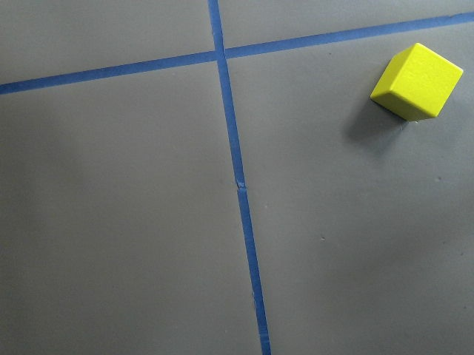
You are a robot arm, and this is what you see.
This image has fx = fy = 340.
the yellow block at pixel (417,83) depth:
30.3 cm
the yellow block at pixel (417,83) grasp width:
6.3 cm
